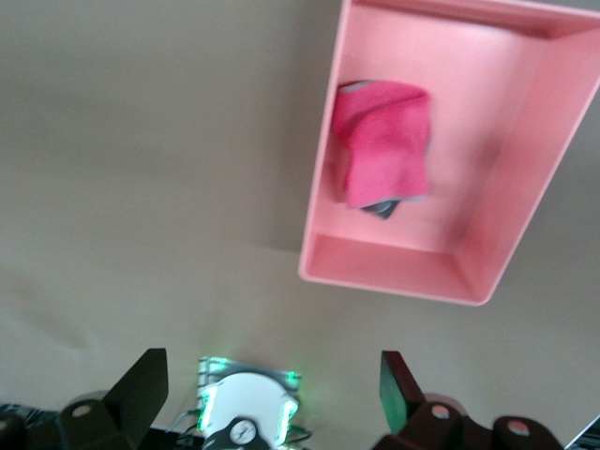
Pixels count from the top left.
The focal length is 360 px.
Looking at this photo, what's the depth of the bin near (506, 254)? Answer in m. A rough figure will do. Return JSON.
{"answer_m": 0.43}
